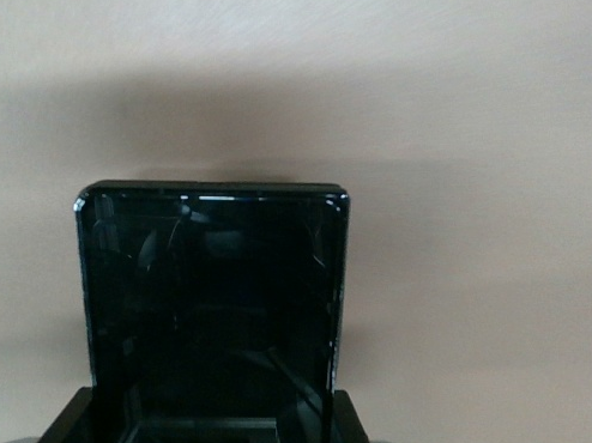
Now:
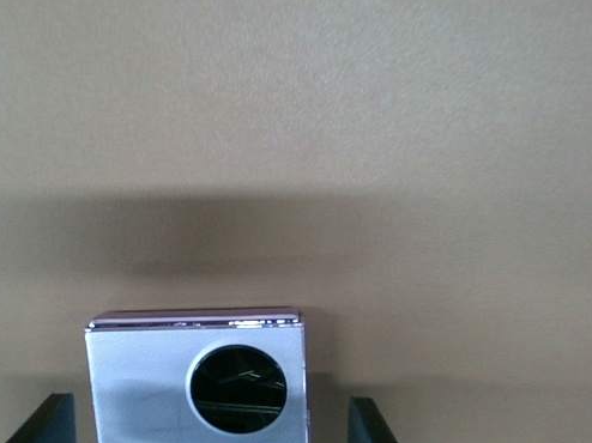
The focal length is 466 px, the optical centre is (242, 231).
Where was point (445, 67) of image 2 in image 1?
out of view
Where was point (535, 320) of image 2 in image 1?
[21, 293]
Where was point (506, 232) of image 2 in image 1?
out of view
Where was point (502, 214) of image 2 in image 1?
out of view
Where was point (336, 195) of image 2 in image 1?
out of view
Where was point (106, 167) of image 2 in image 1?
out of view
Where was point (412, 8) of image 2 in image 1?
out of view
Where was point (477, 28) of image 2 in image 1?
out of view
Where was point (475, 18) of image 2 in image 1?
out of view
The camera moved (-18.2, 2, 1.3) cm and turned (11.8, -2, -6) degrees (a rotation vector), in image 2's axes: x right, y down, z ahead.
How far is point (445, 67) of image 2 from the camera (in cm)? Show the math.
In image 1: out of view, so can't triangulate
Depth by eye ≈ 14.6 cm
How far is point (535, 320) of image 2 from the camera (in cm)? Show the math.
In image 1: (21, 293)
Lens distortion: small
Without the rotation = (21, 293) rotated by (-11.8, 2, 6) degrees = (21, 369)
Parallax in x = 21 − 535 = -514 px
Pixels from centre = 21 − 242 = -221 px
Depth = (focal length × move right − pixels from centre × move ahead) / parallax = (466 × (-18.2) − (-221) × 1.3) / (-514) = (-8481.2 − (-287.3)) / (-514) = -8193.9 / (-514) = 15.9 cm
